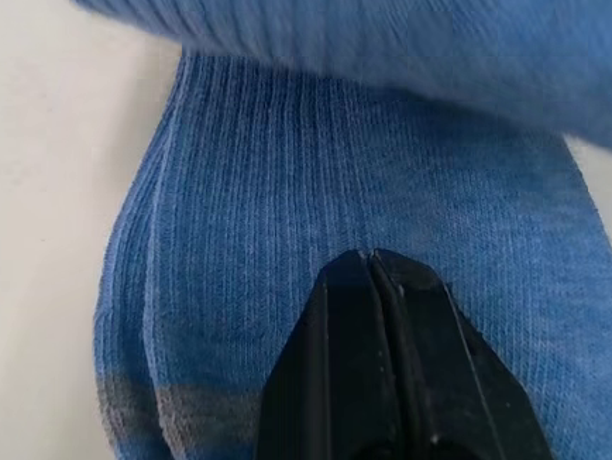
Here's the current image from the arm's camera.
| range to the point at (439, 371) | 6 centimetres |
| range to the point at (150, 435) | 8 centimetres |
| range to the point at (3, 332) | 11 centimetres |
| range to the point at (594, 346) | 9 centimetres |
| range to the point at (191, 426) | 8 centimetres |
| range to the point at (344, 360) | 7 centimetres |
